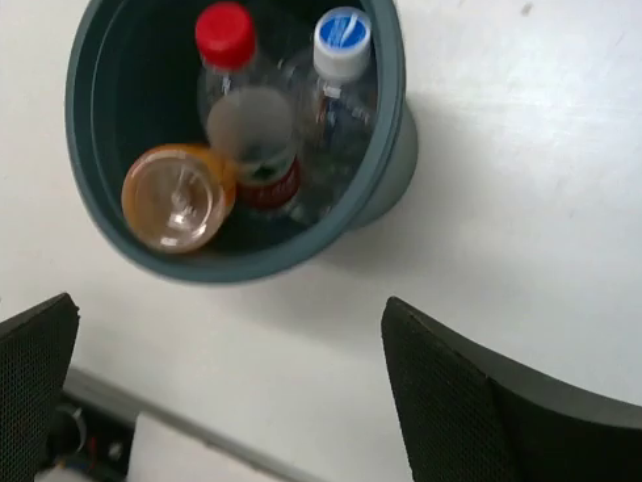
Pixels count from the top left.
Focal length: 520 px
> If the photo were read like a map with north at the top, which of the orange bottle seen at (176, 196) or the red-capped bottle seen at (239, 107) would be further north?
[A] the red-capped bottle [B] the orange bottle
[A]
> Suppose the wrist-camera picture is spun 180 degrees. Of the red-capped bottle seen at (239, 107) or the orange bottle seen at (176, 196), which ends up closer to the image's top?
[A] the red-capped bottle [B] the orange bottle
[B]
